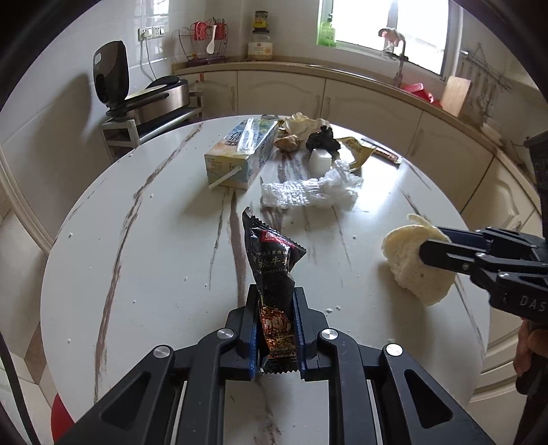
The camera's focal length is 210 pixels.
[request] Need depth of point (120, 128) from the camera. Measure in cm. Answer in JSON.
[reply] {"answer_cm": 72.2}
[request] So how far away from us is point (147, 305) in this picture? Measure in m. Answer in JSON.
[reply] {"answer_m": 0.173}
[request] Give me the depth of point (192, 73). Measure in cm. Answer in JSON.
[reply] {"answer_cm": 97.2}
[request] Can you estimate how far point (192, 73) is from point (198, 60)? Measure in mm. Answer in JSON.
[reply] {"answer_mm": 110}
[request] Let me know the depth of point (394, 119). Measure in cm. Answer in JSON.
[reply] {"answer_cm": 80.3}
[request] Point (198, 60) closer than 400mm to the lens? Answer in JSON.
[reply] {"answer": false}
